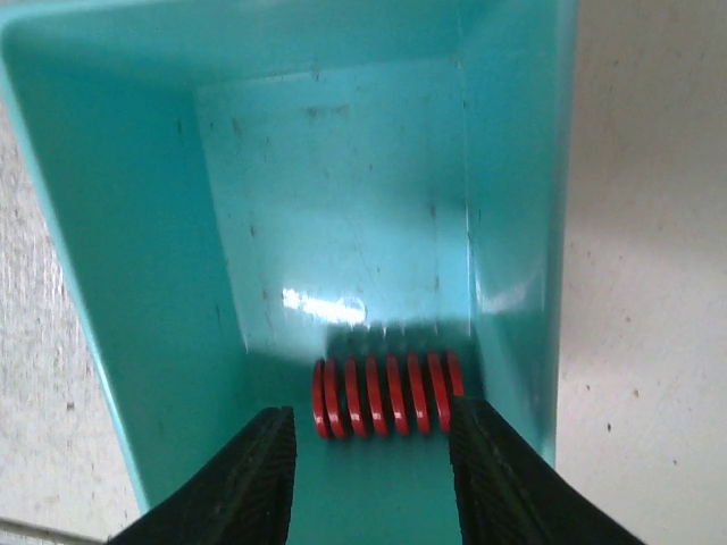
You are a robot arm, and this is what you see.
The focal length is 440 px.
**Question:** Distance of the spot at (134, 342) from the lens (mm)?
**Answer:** Looks like 113 mm.

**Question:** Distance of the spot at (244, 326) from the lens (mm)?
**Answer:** Looks like 172 mm.

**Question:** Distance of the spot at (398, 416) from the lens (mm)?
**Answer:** Looks like 147 mm.

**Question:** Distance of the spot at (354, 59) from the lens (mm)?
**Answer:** Looks like 137 mm.

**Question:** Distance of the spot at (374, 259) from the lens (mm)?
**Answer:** Looks like 161 mm.

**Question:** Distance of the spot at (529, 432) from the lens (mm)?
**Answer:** Looks like 110 mm.

